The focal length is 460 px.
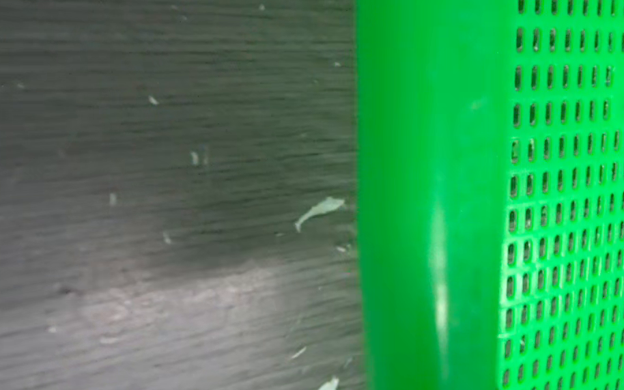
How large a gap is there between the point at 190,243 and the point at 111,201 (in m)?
0.02

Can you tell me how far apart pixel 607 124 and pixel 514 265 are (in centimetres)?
6.0

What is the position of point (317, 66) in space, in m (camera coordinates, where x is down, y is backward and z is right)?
(-0.035, -0.134, 0.003)

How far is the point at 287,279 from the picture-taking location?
153 mm

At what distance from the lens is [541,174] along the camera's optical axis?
0.15m

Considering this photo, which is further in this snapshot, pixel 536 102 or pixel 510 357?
pixel 510 357

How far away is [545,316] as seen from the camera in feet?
0.54

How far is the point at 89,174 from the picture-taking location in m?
0.13

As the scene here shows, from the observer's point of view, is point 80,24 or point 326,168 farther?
point 326,168

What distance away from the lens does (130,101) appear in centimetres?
13.0

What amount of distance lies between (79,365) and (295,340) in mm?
56

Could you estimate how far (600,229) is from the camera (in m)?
0.16

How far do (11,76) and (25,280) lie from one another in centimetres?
4.7

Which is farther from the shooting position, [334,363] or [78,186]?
[334,363]

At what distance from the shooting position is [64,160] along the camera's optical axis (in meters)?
0.13

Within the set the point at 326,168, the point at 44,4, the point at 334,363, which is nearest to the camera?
the point at 44,4

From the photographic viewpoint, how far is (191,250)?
5.69 inches

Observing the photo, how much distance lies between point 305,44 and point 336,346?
0.09 m

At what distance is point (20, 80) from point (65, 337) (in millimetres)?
63

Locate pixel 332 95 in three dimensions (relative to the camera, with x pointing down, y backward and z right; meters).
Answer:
(-0.028, -0.138, 0.007)

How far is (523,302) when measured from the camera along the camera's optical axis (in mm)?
162

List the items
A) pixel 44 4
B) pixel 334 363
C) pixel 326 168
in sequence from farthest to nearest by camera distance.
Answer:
pixel 334 363, pixel 326 168, pixel 44 4

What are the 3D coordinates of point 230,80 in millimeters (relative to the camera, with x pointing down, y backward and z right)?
(-30, -132, -20)
